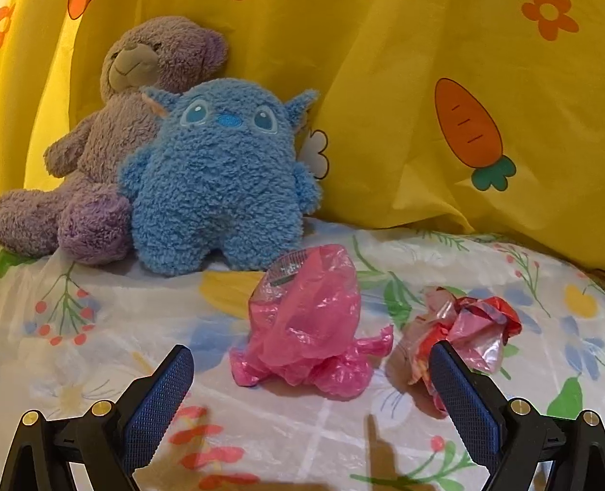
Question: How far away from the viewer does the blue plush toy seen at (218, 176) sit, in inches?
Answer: approx. 9.4 in

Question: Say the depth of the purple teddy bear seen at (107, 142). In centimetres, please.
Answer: approx. 30.4 cm

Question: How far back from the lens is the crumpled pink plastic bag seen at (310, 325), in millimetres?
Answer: approx. 131 mm

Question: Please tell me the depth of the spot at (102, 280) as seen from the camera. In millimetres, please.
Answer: approx. 225 mm

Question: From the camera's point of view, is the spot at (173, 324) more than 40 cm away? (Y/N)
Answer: N

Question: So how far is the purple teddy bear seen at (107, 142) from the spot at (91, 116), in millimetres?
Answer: approx. 94 mm

